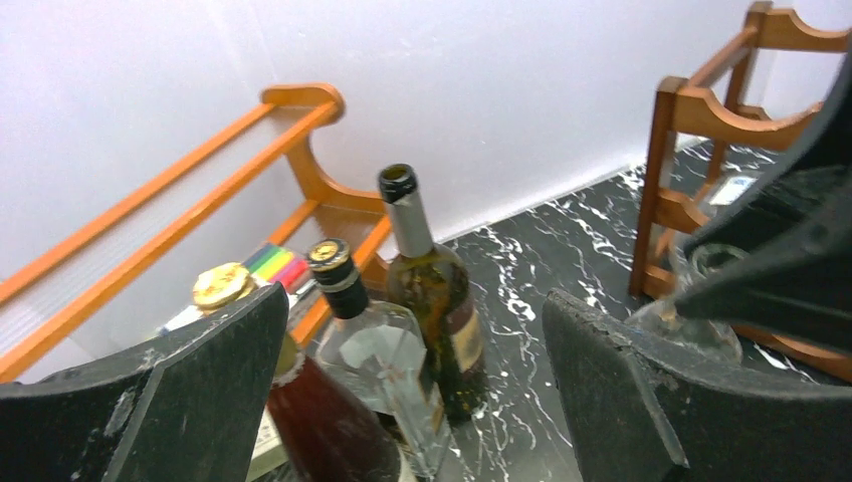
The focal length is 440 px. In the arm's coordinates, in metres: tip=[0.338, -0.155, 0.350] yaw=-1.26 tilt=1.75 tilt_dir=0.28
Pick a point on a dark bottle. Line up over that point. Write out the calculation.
Dark bottle: pixel (427, 271)
Where the gripper would land: below the image
Gap right in the image ≈ -0.017 m
Gap up in the image ≈ 0.151 m
Image right, in the arm's axes = (cos(yaw), sin(yaw)) = (cos(-1.26), sin(-1.26)) = (0.306, -0.952)
Image up, in the arm's axes = (-sin(yaw), cos(yaw)) = (0.952, 0.306)
Move = gap right × image right + gap up × image up = -0.017 × (0.306, -0.952) + 0.151 × (0.952, 0.306) = (0.139, 0.062) m
New position = tip + move = (0.338, -0.155) + (0.139, 0.062) = (0.477, -0.093) m
Length of the move = √(0.139² + 0.062²) = 0.152 m
Lined up before moving (within 0.02 m)? 0.152 ≥ 0.02, so no
